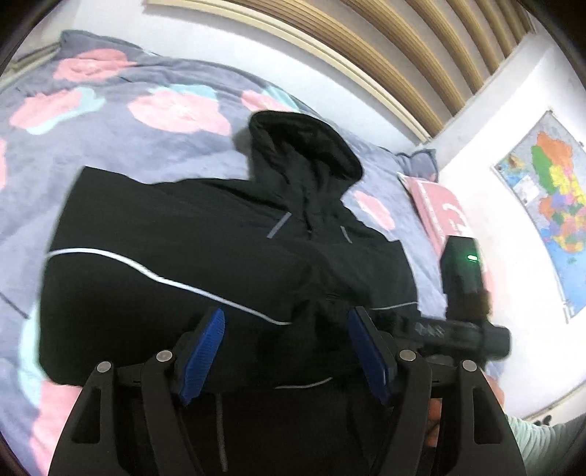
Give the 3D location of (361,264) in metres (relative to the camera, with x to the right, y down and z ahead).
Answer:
(0.135, 0.027, 0.396)

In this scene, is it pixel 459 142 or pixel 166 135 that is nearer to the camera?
pixel 166 135

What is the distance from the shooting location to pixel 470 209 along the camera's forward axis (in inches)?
35.31

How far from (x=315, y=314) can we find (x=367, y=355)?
0.131 metres

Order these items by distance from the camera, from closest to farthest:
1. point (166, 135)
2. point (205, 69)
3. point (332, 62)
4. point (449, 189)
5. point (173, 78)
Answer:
point (166, 135), point (173, 78), point (205, 69), point (332, 62), point (449, 189)

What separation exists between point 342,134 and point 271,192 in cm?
62.7

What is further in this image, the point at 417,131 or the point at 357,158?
the point at 417,131

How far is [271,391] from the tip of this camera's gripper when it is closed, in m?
0.123

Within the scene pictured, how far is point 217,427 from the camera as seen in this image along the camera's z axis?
5.70 inches

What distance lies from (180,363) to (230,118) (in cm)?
53.7

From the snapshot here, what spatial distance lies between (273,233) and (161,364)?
0.868 ft

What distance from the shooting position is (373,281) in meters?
0.388

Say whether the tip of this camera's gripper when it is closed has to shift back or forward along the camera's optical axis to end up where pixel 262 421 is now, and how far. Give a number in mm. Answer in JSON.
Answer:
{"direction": "forward", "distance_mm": 37}

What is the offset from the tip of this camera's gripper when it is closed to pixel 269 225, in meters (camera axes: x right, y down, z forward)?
(-0.026, -0.069, 0.195)

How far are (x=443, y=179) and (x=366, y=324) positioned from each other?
122.6 centimetres

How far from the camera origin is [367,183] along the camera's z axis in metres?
0.696

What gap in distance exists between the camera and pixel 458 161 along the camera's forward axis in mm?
856

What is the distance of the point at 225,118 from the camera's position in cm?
45.0

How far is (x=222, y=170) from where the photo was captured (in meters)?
0.357

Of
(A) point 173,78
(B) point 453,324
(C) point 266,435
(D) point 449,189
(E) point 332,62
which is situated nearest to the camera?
(B) point 453,324

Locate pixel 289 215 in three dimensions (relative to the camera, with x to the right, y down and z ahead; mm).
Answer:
(3, -54, 361)

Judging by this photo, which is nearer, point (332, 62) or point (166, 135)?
point (166, 135)

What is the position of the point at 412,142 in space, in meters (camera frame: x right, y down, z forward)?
(0.658, -0.562, 0.967)

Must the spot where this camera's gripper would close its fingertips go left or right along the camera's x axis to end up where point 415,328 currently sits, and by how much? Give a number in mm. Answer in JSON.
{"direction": "right", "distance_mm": 98}

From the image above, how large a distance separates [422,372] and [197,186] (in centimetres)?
31.5

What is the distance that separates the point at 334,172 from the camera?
502 millimetres

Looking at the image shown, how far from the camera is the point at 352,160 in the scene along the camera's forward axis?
0.474 metres
